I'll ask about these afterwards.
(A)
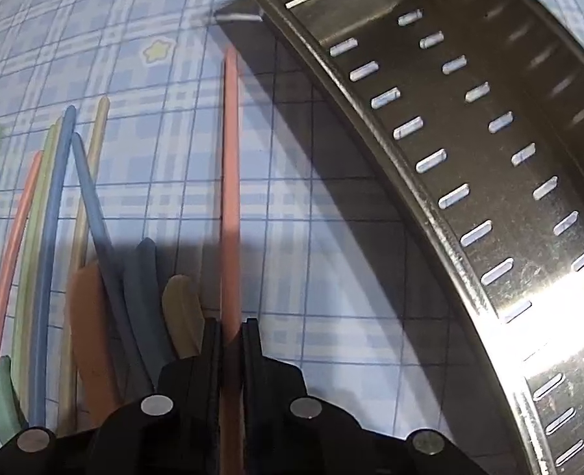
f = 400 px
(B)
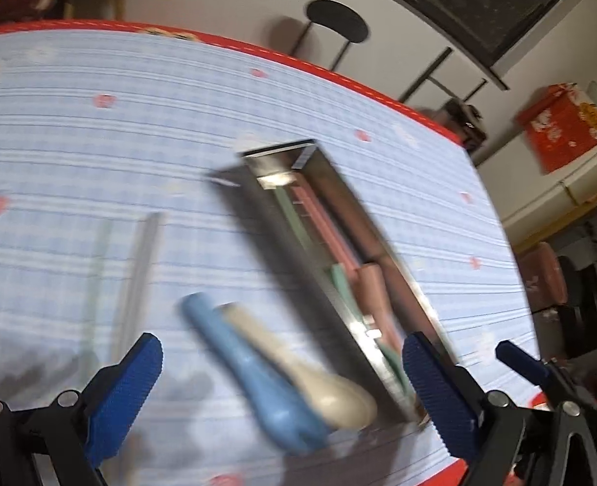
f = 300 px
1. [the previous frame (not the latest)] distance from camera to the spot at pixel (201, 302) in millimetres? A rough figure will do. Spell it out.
one hundred forty-five millimetres
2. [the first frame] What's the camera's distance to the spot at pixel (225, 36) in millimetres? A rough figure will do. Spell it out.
one hundred seventy-three millimetres
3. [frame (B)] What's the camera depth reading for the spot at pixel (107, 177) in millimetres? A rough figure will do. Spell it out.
two hundred twenty millimetres
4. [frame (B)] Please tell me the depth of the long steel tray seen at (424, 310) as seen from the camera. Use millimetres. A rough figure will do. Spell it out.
two hundred seventy-one millimetres
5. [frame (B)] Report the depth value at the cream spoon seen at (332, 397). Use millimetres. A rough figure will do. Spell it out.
two hundred fifteen millimetres
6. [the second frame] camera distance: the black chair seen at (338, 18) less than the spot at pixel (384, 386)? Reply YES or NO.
NO
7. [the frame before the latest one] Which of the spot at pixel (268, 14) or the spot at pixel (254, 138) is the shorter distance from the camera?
the spot at pixel (268, 14)
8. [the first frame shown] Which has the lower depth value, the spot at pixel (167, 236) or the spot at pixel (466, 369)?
the spot at pixel (466, 369)
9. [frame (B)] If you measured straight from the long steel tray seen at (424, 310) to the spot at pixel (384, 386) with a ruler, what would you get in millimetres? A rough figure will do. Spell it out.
ninety-one millimetres
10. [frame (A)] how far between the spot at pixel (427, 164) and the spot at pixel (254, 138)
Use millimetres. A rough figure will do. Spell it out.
sixty-nine millimetres
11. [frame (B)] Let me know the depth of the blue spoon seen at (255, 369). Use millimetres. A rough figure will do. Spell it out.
one hundred ninety-five millimetres
